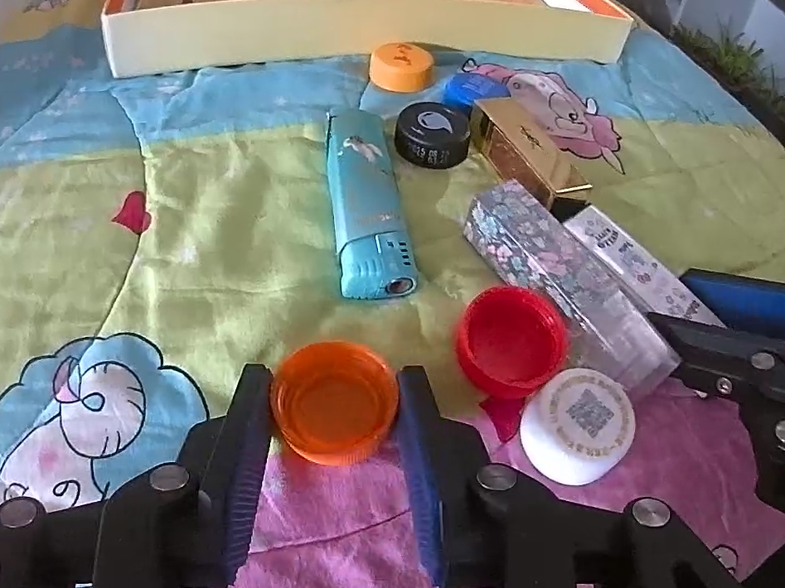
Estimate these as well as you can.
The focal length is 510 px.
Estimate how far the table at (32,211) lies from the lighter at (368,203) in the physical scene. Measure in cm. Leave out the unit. 11.9
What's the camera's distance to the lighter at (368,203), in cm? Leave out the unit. 16.2
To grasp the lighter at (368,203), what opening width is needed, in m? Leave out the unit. 0.023
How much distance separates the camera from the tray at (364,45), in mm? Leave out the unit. 241
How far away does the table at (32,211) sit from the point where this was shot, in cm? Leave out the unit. 16.0
